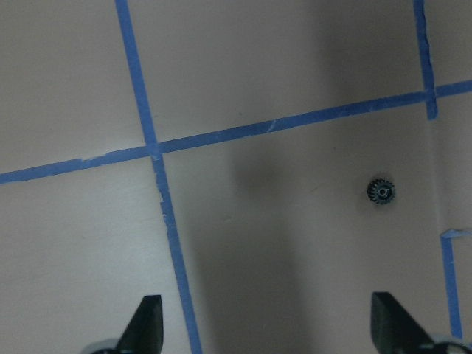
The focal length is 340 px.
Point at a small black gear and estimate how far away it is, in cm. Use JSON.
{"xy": [380, 189], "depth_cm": 30.0}
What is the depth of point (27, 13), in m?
0.283
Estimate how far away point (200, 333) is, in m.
0.316
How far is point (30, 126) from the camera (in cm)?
29.3
